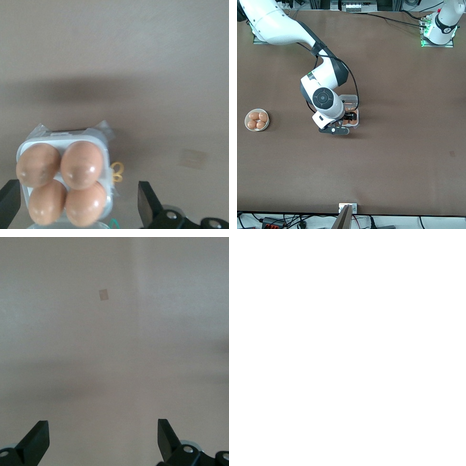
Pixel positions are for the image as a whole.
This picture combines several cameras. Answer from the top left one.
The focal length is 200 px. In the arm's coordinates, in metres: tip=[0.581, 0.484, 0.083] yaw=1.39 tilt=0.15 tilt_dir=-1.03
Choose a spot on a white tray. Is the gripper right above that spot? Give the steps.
White tray: at (24, 149)
Going straight down, the gripper lands at: (85, 171)
Gap right in the image ≈ -0.068 m
Gap up in the image ≈ 0.010 m
Image right, in the arm's axes = (cos(yaw), sin(yaw)) = (cos(1.39), sin(1.39)) = (0.180, 0.984)
Image up, in the arm's axes = (-sin(yaw), cos(yaw)) = (-0.984, 0.180)
Move = gap right × image right + gap up × image up = -0.068 × (0.180, 0.984) + 0.010 × (-0.984, 0.180) = (-0.022, -0.065) m
Target = tip + move = (0.581, 0.484) + (-0.022, -0.065) = (0.559, 0.419) m
Distance to move = √((-0.022)² + (-0.065)²) = 0.069 m
Lined up (within 0.02 m)? 0.069 ≥ 0.02, so no
